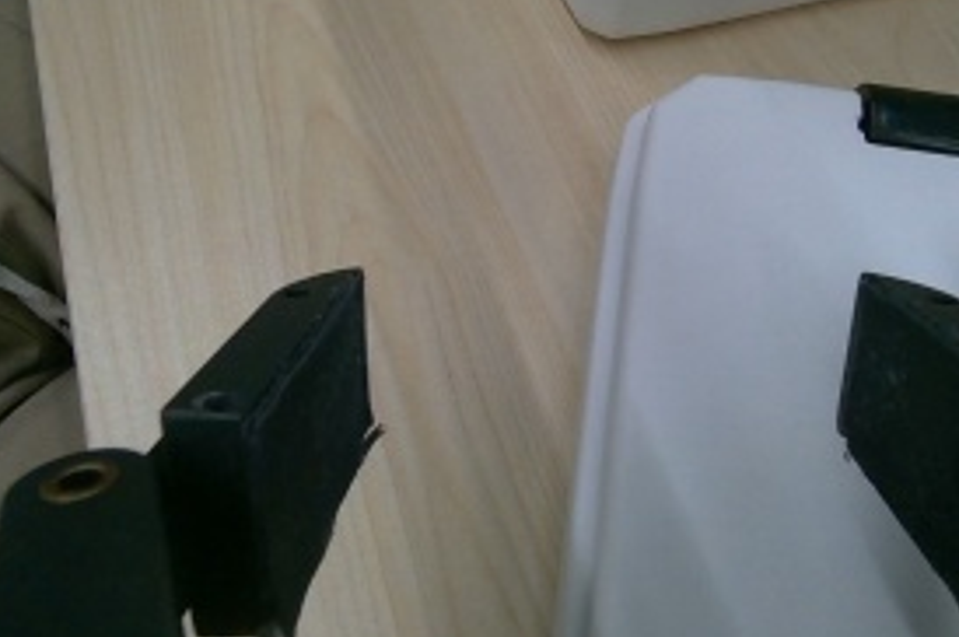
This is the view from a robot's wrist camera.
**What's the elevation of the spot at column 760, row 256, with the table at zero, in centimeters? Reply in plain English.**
Relative to the table, the height of the spot at column 760, row 256 is 2.8 cm.

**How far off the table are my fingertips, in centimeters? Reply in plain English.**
The tool tip's height over the table is 6.7 cm.

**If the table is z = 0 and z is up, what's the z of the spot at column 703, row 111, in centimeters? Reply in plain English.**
Measured up from the table, the spot at column 703, row 111 is at 2.8 cm.

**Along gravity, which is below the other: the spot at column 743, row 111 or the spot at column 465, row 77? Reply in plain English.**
Of the spot at column 743, row 111 and the spot at column 465, row 77, the spot at column 465, row 77 is lower.

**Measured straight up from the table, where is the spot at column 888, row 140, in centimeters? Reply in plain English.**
Relative to the table, the height of the spot at column 888, row 140 is 3.0 cm.

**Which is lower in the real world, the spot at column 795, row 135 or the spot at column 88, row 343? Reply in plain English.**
Of the spot at column 795, row 135 and the spot at column 88, row 343, the spot at column 88, row 343 is lower.

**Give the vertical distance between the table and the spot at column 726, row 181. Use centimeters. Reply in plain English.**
The spot at column 726, row 181 is 2.8 cm above the table.

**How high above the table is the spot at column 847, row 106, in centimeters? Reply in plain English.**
Measured up from the table, the spot at column 847, row 106 is at 2.9 cm.

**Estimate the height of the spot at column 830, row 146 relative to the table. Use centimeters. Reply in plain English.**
The spot at column 830, row 146 is 2.9 cm above the table.

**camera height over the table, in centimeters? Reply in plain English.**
The camera is 16.9 cm above the table.

